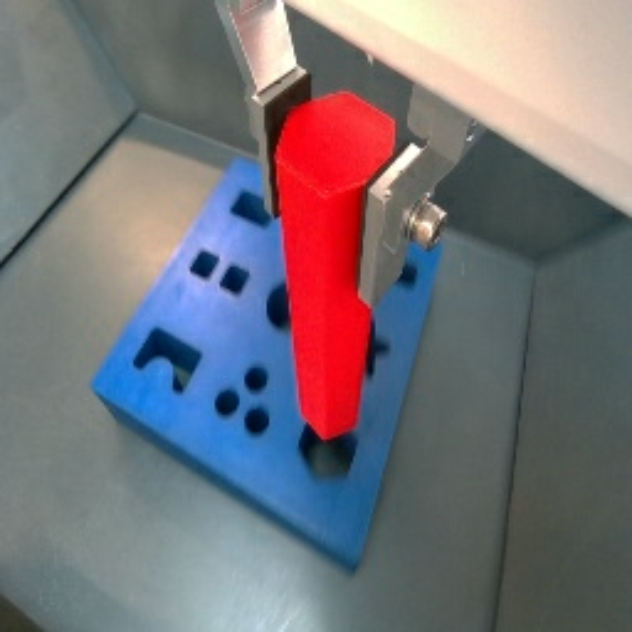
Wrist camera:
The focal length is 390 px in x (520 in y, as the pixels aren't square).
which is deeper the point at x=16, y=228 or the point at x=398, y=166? My answer is the point at x=16, y=228.
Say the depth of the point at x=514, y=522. Maybe 11.6 inches.
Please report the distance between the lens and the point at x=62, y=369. Roughly 14.4 inches.
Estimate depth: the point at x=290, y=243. Approximately 5.4 inches.
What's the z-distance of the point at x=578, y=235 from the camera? It's about 14.6 inches away.
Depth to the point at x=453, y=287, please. About 15.9 inches from the camera.
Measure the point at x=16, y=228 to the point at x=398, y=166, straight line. They're about 19.2 inches apart.
